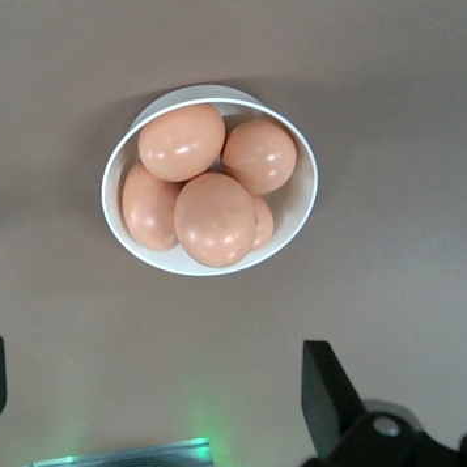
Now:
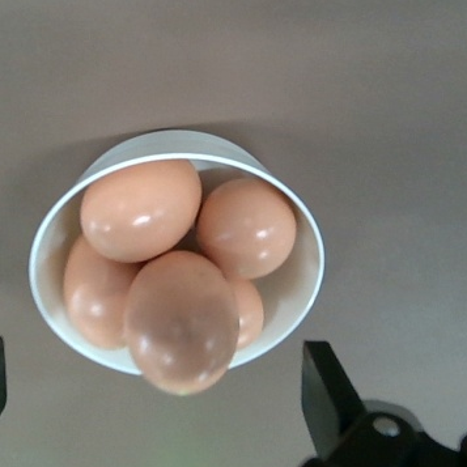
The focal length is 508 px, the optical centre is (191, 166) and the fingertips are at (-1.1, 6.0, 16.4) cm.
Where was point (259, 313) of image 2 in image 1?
[269, 222]
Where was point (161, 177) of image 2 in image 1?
[196, 117]
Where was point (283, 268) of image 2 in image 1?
[287, 186]
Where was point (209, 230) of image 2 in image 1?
[232, 156]
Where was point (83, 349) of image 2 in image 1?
[138, 254]
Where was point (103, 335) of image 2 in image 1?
[155, 239]
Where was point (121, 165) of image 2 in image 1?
[163, 111]
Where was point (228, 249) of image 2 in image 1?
[246, 169]
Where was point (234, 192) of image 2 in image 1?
[250, 128]
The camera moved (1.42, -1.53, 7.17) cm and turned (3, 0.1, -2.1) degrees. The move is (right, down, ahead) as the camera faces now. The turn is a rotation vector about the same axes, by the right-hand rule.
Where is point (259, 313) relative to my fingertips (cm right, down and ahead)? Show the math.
Same point in image 1: (269, 222)
Lens distortion: small
With the camera's turn undone = (269, 222) rotated by (-3, -0.1, 2.1) degrees = (266, 252)
Disparity in y = 252 − 313 = -61 px
Pixels from centre = 252 − 166 = 86 px
Depth = (focal length × move down − pixels from centre × move ahead) ÷ disparity = (508 × (-1.53) − 86 × 7.17) ÷ (-61) = (-777.24 − 616.62) ÷ (-61) = -1393.86 ÷ (-61) = 22.9 cm
Right of the camera = (x − centre x) × depth ÷ focal length = (259 − 191) × 22.9 ÷ 508 = 3.1 cm
Down from the camera = (y − centre y) × depth ÷ focal length = (313 − 166) × 22.9 ÷ 508 = 6.6 cm
Offset = (right, down, depth) − fingertips = (3.1, 6.6, 22.9) − (-1.1, 6.0, 16.4) = (4.2, 0.6, 6.5) cm
Would closing now pinch that exact spot? no
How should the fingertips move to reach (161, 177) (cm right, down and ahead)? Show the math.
Same point in image 1: (196, 117)
Lens distortion: small
With the camera's turn undone = (196, 117) rotated by (-3, -0.1, 2.1) degrees = (196, 144)
Disparity in x = 196 − 161 = 35 px
Pixels from centre = 196 − 191 = 5 px
Depth = (focal length × move right − pixels from centre × move ahead) ÷ disparity = (508 × 1.42 − 5 × 7.17) ÷ 35 = (721.36 − 35.85) ÷ 35 = 685.51 ÷ 35 = 19.6 cm
Right of the camera = (x − centre x) × depth ÷ focal length = (161 − 191) × 19.6 ÷ 508 = -1.2 cm
Down from the camera = (y − centre y) × depth ÷ focal length = (177 − 166) × 19.6 ÷ 508 = 0.4 cm
Offset = (right, down, depth) − fingertips = (-1.2, 0.4, 19.6) − (-1.1, 6.0, 16.4) = (-0.1, -5.6, 3.2) cm
Would closing now pinch that exact spot? no
